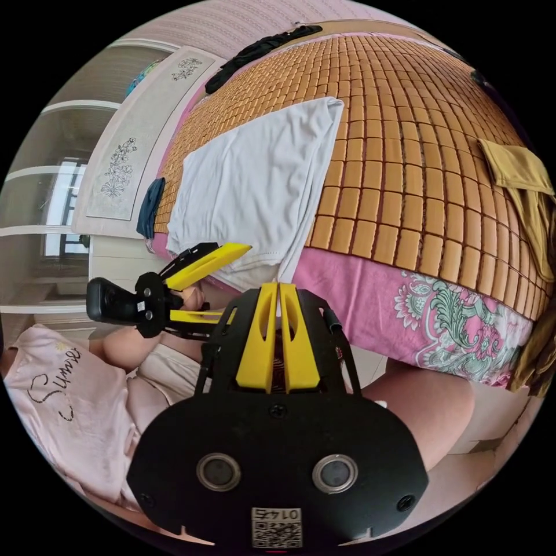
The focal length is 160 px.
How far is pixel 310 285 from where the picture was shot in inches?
7.06

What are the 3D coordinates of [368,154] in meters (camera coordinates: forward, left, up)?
(0.130, -0.100, 0.145)

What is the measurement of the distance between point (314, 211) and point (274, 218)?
0.055 m

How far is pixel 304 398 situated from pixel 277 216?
19.6 cm

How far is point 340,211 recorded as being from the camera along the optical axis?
15.4cm

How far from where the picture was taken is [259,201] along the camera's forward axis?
8.45 inches

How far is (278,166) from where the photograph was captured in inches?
7.63

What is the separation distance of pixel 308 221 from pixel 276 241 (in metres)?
0.047

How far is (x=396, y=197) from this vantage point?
0.120 meters

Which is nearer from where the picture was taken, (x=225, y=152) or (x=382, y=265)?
(x=382, y=265)

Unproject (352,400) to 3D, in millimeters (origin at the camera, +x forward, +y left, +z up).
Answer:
(45, -26, -42)

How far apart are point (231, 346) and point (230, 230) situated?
22.1cm

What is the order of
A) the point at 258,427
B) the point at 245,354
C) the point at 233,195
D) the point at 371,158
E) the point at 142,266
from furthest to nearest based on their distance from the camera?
the point at 142,266, the point at 233,195, the point at 371,158, the point at 245,354, the point at 258,427

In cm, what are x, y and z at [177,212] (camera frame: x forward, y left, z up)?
(37.2, 28.5, 19.5)

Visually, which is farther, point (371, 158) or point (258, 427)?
point (371, 158)

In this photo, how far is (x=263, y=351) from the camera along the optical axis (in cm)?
7.0

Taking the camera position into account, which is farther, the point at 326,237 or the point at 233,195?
the point at 233,195

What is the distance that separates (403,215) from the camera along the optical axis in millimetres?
117

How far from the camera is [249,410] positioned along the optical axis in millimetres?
43

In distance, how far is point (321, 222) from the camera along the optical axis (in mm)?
166

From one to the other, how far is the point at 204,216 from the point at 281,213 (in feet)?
0.645

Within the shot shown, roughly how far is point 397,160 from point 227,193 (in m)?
0.262

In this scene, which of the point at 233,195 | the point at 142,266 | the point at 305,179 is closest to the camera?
the point at 305,179
